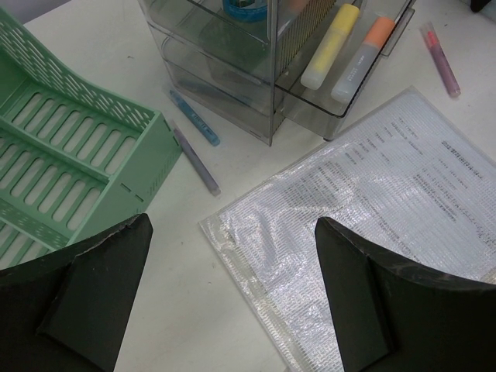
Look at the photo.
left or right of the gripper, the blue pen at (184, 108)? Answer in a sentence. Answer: To grasp the blue pen at (184, 108), the jaws have to slide left.
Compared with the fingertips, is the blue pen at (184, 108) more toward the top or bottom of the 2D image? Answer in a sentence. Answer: The blue pen at (184, 108) is closer to the top edge than the fingertips.
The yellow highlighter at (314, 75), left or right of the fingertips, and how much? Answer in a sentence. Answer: Measured sideways from the fingers, the position of the yellow highlighter is 8.2 cm right.
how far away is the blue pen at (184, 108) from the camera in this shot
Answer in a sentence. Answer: The camera is separated from the blue pen at (184, 108) by 40.2 cm.
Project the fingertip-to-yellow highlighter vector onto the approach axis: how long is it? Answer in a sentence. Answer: In the gripper's forward direction, the gap from the tips to the yellow highlighter measures 22.5 cm.
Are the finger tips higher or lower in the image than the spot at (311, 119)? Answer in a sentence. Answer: The finger tips are lower in the image.
